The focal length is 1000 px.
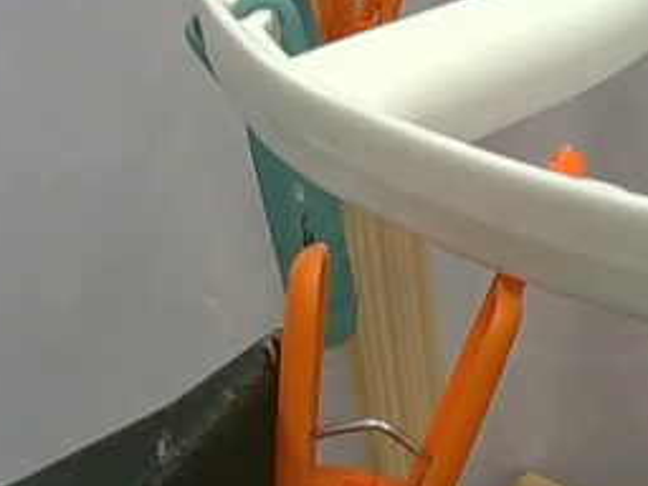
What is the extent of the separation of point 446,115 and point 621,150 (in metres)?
0.403

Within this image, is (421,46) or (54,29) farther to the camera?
(54,29)

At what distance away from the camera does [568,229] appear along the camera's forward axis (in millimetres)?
113

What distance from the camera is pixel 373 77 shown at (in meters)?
0.139

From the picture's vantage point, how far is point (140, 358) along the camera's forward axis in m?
0.588

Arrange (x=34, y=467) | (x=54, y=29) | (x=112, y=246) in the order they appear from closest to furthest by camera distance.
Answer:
(x=54, y=29)
(x=112, y=246)
(x=34, y=467)

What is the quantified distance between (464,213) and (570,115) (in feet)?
1.323

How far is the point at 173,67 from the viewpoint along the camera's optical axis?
1.648ft

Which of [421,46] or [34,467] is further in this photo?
[34,467]

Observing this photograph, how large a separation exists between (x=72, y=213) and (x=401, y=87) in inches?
16.84

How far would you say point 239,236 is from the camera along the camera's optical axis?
0.547m

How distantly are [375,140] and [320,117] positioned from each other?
0.010 m

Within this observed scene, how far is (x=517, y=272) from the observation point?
121 mm

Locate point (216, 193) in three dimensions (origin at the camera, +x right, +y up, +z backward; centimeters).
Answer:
(-5.4, 2.6, -53.5)

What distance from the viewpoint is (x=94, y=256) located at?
0.556m

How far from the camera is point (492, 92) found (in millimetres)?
143

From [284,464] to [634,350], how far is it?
49.2 cm

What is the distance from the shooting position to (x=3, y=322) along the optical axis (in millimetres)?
577

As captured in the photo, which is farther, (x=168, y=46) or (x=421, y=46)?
(x=168, y=46)

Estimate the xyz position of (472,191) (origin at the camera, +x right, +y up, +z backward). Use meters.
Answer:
(0.018, 0.006, -0.120)

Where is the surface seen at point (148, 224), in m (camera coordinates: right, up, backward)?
(-0.090, 0.010, -0.545)

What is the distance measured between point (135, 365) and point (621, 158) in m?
0.297

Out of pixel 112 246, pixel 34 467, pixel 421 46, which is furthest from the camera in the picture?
pixel 34 467
